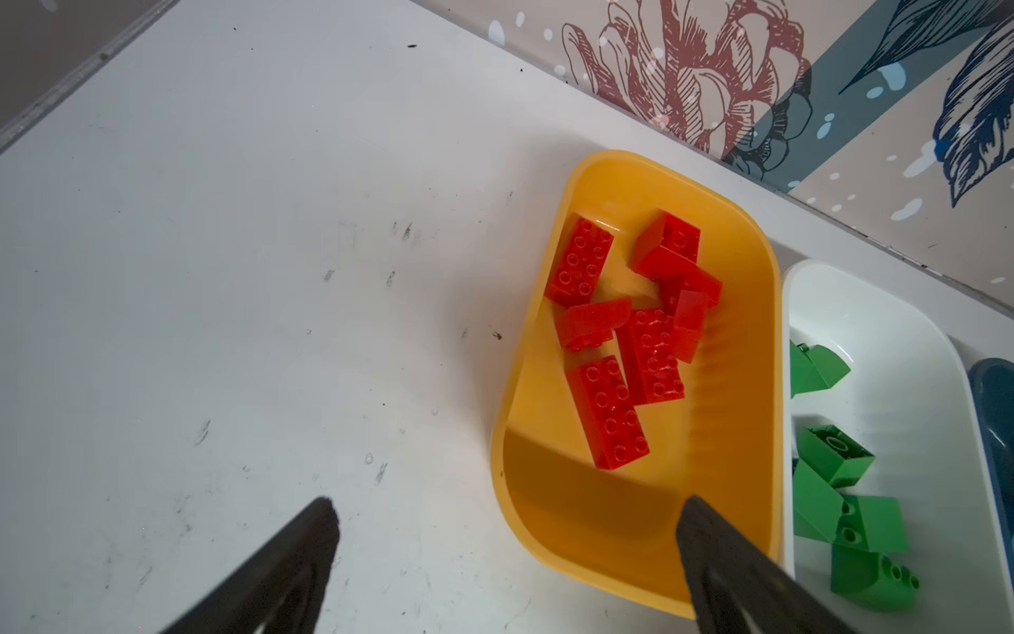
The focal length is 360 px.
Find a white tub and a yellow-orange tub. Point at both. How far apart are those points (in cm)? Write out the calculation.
White tub: pixel (899, 352), depth ≈ 29.1 cm
Yellow-orange tub: pixel (603, 527), depth ≈ 22.8 cm
Offset across the image ≈ 27.7 cm
Depth offset = 29.1 - 22.8 = 6.3 cm
Straight-line distance = √(offset across the image² + depth offset²) = √(27.7² + 6.3²) = 28.4 cm
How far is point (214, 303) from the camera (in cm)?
22.0
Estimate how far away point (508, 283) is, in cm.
27.0
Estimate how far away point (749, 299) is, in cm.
25.8
